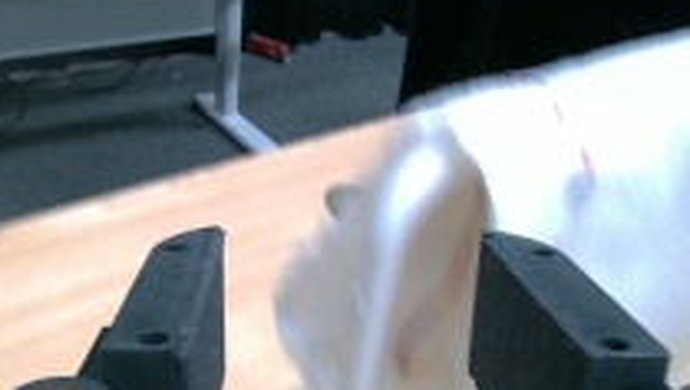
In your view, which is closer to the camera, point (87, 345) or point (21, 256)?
point (87, 345)

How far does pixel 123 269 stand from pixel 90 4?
137.1 centimetres

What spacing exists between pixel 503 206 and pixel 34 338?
270 mm

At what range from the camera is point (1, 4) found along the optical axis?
1.485m

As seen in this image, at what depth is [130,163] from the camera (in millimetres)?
1682

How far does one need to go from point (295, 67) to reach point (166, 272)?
2.287 metres

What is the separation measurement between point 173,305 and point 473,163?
3.34 inches

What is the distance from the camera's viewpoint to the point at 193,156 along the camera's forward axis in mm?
1749

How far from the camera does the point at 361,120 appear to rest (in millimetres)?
2051

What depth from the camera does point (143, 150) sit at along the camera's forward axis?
68.88 inches

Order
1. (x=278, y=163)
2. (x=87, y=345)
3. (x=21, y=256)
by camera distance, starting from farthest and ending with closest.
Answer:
(x=278, y=163) > (x=21, y=256) > (x=87, y=345)

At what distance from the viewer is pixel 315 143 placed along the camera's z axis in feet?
1.762

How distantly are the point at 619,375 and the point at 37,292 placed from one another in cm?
34.8

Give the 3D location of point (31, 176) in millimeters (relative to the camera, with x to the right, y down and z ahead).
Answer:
(-716, -42, 1583)

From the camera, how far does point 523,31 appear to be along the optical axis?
1527 mm

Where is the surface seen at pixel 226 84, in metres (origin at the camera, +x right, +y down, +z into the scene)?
(-0.308, -0.281, 1.842)

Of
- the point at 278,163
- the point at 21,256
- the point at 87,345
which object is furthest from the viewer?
the point at 278,163

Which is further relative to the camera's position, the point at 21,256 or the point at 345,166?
the point at 345,166

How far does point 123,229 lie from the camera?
41.8 cm

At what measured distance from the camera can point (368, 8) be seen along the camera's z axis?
2.595 metres

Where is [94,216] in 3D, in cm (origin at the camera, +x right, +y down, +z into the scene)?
(-15.3, 1.3, 42.5)

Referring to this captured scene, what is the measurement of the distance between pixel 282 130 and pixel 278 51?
49.2 cm
